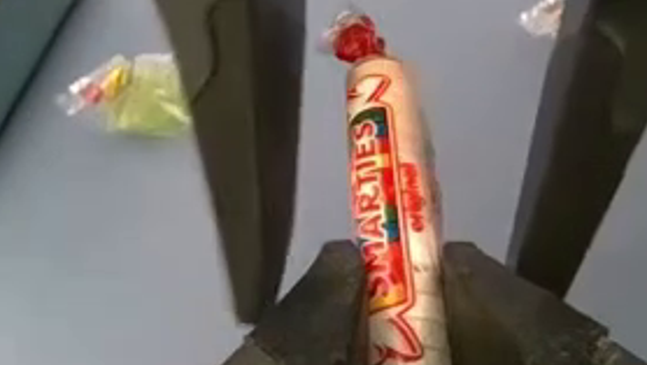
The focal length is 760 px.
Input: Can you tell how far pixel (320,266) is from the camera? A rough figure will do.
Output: Approximately 96 millimeters.
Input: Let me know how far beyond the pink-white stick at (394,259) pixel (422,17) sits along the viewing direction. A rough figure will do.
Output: Approximately 136 millimeters.
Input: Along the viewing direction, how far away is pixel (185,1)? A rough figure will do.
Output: Approximately 104 millimeters.
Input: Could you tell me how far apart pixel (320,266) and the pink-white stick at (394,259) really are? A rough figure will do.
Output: Approximately 10 millimeters.
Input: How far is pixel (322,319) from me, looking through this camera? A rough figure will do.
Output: Approximately 80 millimeters.
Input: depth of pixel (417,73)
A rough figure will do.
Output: Approximately 222 millimeters.
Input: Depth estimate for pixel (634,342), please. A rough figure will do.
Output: Approximately 151 millimeters.
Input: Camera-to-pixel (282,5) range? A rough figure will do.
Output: Approximately 123 millimeters.
